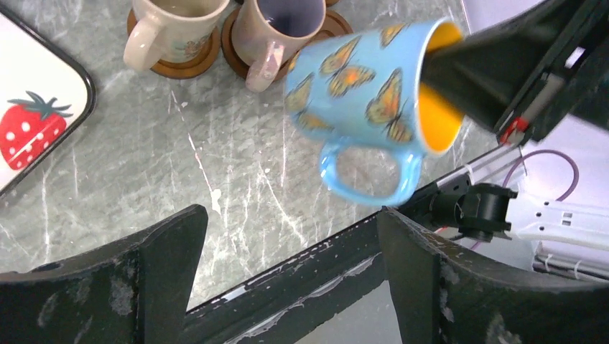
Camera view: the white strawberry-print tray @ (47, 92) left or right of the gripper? left
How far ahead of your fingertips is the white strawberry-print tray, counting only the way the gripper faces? 201 mm
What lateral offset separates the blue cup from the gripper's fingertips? 42 mm to the right
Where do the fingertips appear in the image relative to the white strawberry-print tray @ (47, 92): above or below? below
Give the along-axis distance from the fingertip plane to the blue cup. 79 mm
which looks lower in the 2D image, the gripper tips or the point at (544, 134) the gripper tips
